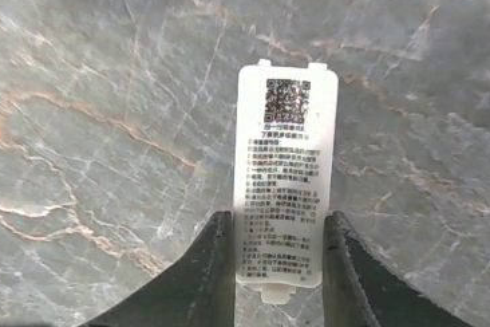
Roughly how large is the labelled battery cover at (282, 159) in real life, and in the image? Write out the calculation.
True span ≈ 6.0 cm
Endpoints: (273, 303), (289, 67)
Span in pixels = √((289 − 273)² + (303 − 67)²) = 237 px
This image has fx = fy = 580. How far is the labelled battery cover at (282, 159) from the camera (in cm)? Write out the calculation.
Distance from the camera = focal length × true span / span in pixels = 580 × 6.0 / 237 = 14.7 cm
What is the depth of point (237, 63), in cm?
18.6
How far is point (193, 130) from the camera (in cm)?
19.0
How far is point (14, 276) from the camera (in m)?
0.196
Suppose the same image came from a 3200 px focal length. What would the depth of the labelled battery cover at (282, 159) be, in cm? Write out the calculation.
Distance from the camera = focal length × true span / span in pixels = 3200 × 6.0 / 237 = 81.0 cm
